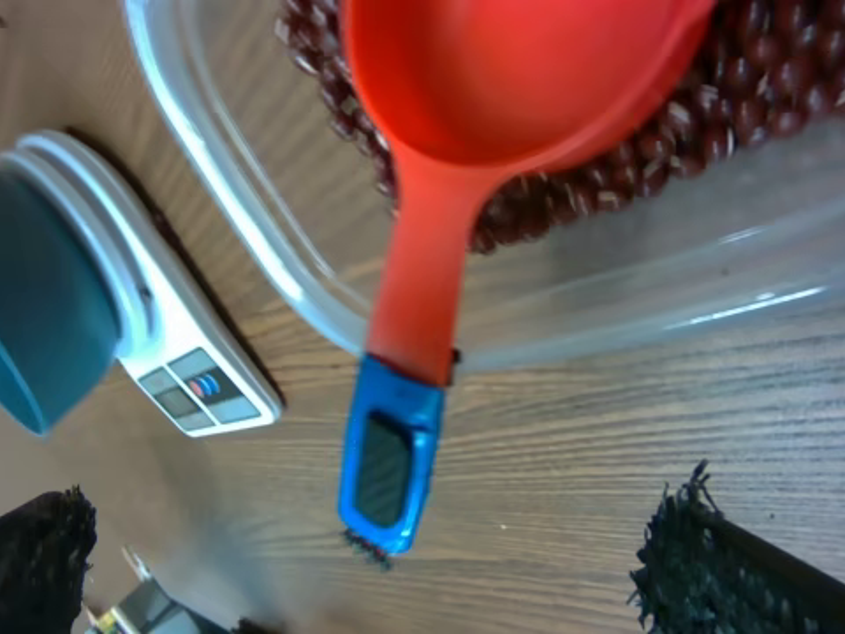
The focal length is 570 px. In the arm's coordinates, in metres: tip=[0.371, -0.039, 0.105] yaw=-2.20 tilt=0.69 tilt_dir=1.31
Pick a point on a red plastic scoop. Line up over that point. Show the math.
Red plastic scoop: pixel (507, 85)
Spot straight below the gripper: (610, 248)
Gap right in the picture ≈ -0.016 m
Gap up in the picture ≈ 0.053 m
Picture right, in the arm's axes = (cos(yaw), sin(yaw)) = (cos(-2.20), sin(-2.20)) = (-0.589, -0.808)
Picture up, in the arm's axes = (-sin(yaw), cos(yaw)) = (0.808, -0.589)
Move = gap right × picture right + gap up × picture up = -0.016 × (-0.589, -0.808) + 0.053 × (0.808, -0.589) = (0.052, -0.018) m
New position = tip + move = (0.371, -0.039) + (0.052, -0.018) = (0.423, -0.057) m
Distance to move = √(0.052² + (-0.018)²) = 0.055 m
Lined up before the move (within 0.02 m)? 0.055 ≥ 0.02, so no
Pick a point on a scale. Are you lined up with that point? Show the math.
Scale: pixel (191, 367)
Spot straight below the gripper: (610, 248)
Gap right in the picture ≈ -0.217 m
Gap up in the picture ≈ -0.157 m
Picture right, in the arm's axes = (cos(yaw), sin(yaw)) = (cos(-2.20), sin(-2.20)) = (-0.589, -0.808)
Picture up, in the arm's axes = (-sin(yaw), cos(yaw)) = (0.808, -0.589)
Move = gap right × picture right + gap up × picture up = -0.217 × (-0.589, -0.808) + (-0.157) × (0.808, -0.589) = (0.001, 0.268) m
New position = tip + move = (0.371, -0.039) + (0.001, 0.268) = (0.372, 0.229) m
Distance to move = √(0.001² + 0.268²) = 0.268 m
Lined up (within 0.02 m)? 0.268 ≥ 0.02, so no
